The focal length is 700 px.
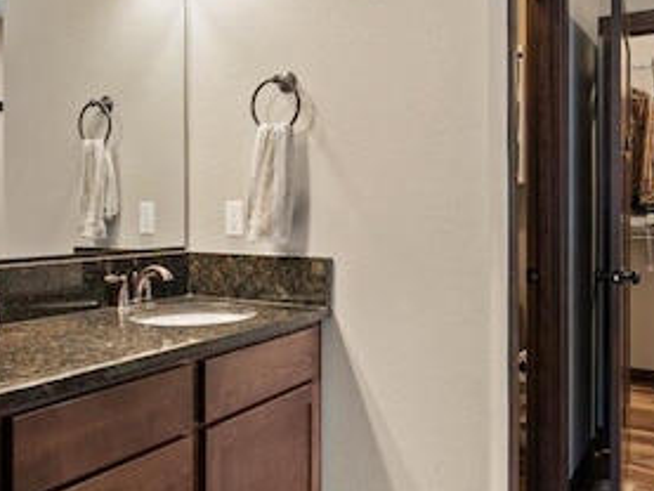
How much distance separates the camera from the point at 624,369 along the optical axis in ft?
9.80

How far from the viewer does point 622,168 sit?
2817mm

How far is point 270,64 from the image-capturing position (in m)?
2.23

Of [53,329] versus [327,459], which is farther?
[327,459]

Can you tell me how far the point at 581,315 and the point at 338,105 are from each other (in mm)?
1821

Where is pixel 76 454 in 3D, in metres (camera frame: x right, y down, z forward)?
(-0.48, 0.40, 1.30)

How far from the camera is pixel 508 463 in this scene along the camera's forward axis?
2.12 meters

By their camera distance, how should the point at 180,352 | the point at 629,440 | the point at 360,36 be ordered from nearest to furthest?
the point at 180,352 → the point at 360,36 → the point at 629,440

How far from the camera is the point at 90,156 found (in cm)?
214

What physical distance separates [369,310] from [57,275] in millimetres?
922

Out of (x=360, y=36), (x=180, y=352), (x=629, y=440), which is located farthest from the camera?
(x=629, y=440)

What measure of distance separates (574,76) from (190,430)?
227 centimetres

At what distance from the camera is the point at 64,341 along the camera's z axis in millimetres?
1593

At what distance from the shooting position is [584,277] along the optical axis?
11.3 feet

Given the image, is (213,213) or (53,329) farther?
(213,213)

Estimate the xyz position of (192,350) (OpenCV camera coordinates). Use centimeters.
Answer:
(-31, 24, 157)

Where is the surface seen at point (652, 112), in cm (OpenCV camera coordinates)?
(160, -68, 370)

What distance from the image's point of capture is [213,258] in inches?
93.6

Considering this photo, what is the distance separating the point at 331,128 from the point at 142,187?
26.2 inches

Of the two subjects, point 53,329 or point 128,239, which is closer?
point 53,329

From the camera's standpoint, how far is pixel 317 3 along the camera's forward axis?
7.02ft

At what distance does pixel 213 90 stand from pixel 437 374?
3.83ft

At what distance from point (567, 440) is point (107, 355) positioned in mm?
2093
